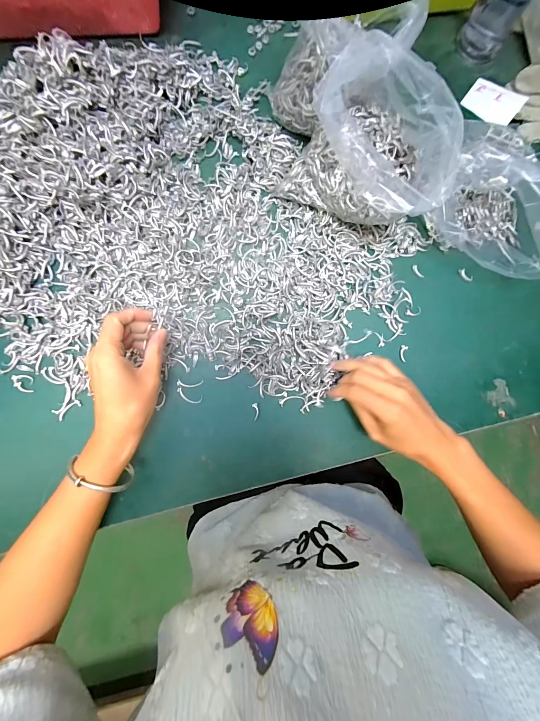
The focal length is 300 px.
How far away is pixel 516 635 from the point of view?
0.177 m

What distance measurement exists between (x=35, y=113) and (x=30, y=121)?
0.011m

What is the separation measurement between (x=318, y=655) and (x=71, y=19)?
2.355 feet

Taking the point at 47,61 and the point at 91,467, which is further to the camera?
the point at 47,61

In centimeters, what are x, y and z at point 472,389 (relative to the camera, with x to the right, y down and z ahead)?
(25.6, 3.7, 37.8)

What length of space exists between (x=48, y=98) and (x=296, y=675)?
0.588 meters

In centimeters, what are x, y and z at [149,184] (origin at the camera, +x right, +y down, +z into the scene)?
(-15.4, -22.5, 38.1)

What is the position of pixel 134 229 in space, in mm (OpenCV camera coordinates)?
(-171, -165, 377)

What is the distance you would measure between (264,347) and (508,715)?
12.43 inches

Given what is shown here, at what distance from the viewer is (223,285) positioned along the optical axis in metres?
0.378

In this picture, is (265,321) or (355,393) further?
(265,321)

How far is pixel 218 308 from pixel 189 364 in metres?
0.079

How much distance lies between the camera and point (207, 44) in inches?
16.99

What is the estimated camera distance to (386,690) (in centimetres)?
15.8

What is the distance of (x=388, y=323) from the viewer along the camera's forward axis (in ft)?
1.248

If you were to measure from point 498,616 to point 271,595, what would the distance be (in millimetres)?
148

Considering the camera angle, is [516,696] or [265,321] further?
[265,321]

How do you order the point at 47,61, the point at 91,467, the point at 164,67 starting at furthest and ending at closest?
the point at 164,67
the point at 47,61
the point at 91,467

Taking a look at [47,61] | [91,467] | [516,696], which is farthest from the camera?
[47,61]

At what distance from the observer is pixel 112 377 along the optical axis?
256mm

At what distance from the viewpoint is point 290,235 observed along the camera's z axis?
1.288ft

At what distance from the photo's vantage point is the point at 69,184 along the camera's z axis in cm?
34.4

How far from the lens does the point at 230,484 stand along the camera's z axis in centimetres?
34.2
